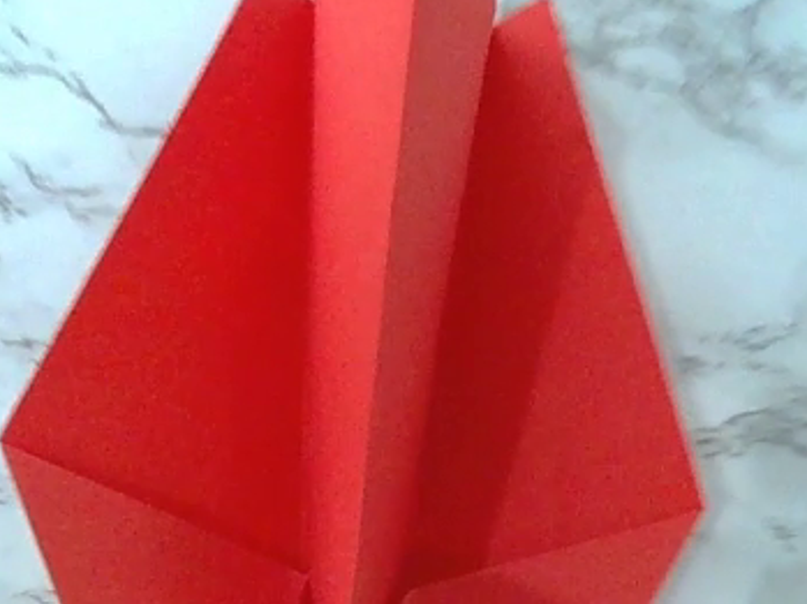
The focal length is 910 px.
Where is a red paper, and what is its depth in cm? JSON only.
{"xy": [348, 443], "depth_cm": 14.2}
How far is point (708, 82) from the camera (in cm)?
17.7
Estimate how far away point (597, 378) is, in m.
0.162
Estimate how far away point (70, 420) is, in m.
0.138
